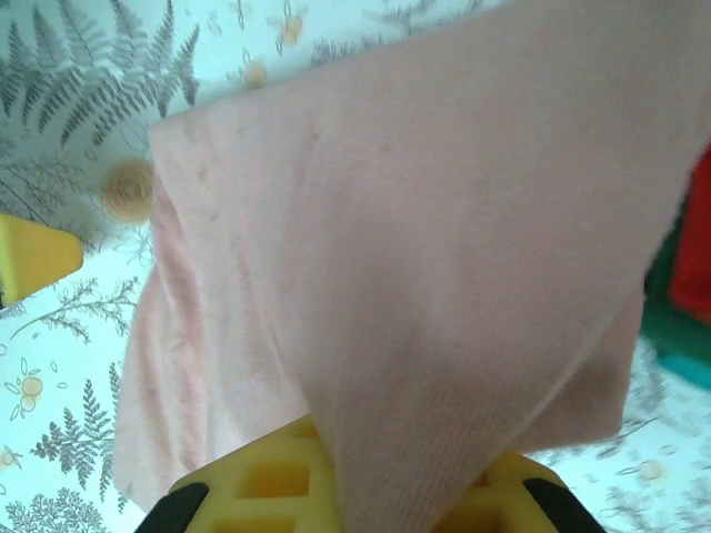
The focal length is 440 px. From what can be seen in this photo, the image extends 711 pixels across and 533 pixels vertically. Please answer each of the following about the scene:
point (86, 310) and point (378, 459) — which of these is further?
point (86, 310)

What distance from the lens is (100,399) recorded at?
0.25 meters

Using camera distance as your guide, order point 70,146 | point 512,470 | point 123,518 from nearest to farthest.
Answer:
point 512,470, point 123,518, point 70,146

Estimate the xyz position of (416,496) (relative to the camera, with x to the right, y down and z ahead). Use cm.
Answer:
(0.8, 3.2, 5.9)

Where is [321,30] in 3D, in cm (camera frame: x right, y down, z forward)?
(-2.1, -13.6, 24.8)

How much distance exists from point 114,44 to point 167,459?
0.800ft

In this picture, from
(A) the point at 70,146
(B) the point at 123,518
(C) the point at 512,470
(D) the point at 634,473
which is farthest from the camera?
(A) the point at 70,146

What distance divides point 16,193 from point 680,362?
1.242 feet

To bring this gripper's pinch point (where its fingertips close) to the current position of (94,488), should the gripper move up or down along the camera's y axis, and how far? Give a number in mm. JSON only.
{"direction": "down", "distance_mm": 90}

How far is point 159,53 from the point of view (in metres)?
0.26

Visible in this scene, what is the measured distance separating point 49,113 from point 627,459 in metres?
0.38

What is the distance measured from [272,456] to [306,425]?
0.01m

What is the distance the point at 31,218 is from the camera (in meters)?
0.26

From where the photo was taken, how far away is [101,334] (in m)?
0.25

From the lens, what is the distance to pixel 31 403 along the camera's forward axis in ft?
0.82

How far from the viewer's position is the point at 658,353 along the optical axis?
0.698ft

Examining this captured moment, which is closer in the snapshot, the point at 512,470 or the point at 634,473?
the point at 512,470

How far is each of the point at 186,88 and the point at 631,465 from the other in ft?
1.04

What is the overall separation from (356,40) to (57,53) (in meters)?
0.19

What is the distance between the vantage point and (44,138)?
26.4 cm

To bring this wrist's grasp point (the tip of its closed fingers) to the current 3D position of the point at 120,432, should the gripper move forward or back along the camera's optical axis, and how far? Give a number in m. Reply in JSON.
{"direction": "forward", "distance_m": 0.145}

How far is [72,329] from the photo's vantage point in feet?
0.83

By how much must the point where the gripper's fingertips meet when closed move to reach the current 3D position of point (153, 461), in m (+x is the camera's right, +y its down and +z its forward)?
(-0.108, 0.066, 0.130)

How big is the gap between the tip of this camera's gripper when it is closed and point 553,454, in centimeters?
16.9

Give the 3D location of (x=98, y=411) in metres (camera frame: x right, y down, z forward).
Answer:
(-0.150, 0.083, 0.246)

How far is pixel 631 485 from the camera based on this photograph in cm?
21.2

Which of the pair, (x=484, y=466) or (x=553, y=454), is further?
(x=553, y=454)
